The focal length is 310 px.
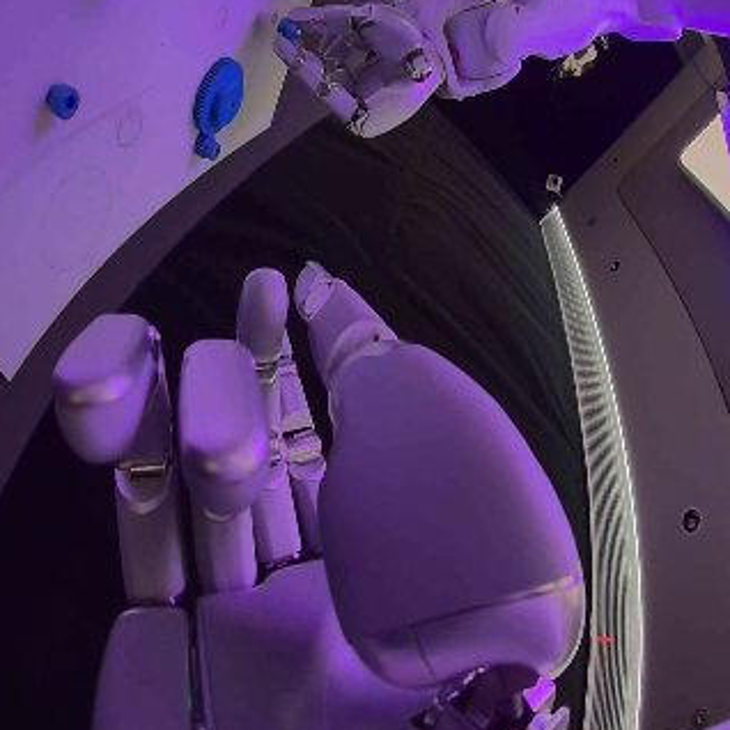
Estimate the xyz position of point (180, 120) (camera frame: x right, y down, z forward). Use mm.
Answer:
(-156, -169, 204)

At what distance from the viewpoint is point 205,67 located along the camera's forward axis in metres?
0.19

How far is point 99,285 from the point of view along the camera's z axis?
0.22 metres

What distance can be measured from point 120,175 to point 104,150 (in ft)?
0.10

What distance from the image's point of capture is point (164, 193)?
0.24 meters

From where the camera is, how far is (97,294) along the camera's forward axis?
0.714 ft

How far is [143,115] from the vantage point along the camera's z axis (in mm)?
162

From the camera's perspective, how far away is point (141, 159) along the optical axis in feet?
0.61

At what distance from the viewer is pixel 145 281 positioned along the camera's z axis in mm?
295

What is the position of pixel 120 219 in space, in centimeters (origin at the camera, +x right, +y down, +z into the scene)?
(-20.2, -9.9, 19.7)

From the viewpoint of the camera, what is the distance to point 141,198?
0.691 feet

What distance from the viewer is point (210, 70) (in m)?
0.20

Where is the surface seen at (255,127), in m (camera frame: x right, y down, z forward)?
(-0.141, -0.251, 0.345)
